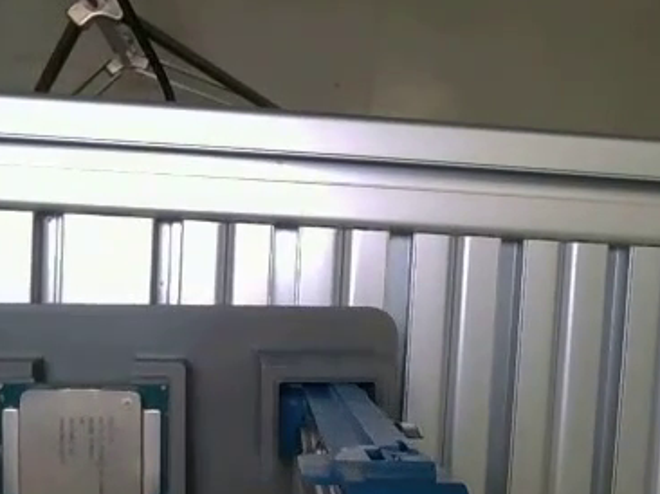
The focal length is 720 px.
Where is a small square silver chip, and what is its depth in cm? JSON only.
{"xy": [78, 437], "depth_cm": 22.0}
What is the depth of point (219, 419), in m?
0.236
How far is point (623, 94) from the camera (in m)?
1.098
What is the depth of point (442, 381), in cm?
25.2
